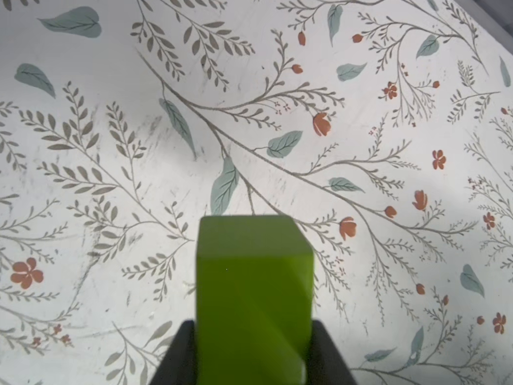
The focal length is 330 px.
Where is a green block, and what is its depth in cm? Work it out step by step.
Position in the image: (255, 251)
Edges: (196, 330), (310, 331)
Size in pixels = √((310 − 196)² + (331 − 330)²) = 114 px
Real size ≈ 2.8 cm
Distance from the camera = focal length × real size ÷ size in pixels = 330 × 2.8 ÷ 114 = 8.1 cm
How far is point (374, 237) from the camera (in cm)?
24.8
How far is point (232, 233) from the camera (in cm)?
9.3
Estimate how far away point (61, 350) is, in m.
0.171
